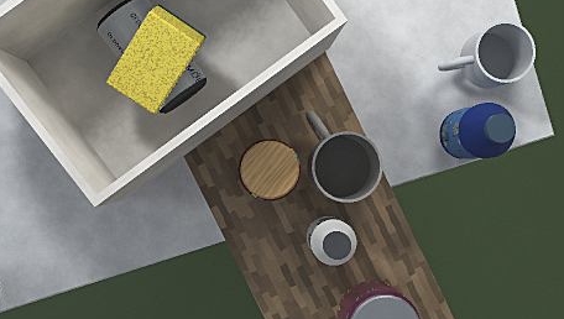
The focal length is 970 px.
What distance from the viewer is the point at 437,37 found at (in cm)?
116.4

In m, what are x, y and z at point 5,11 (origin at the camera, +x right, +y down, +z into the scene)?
(-0.255, -0.136, 0.929)

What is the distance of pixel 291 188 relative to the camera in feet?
3.40

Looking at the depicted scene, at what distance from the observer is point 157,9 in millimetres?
1035

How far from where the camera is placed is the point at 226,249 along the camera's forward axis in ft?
6.71

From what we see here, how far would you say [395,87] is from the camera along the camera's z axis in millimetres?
1162

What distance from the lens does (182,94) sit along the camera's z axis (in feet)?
3.56

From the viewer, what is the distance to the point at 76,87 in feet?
3.76

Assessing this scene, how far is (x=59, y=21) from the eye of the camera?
108.1cm

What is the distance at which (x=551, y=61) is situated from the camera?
207.3cm
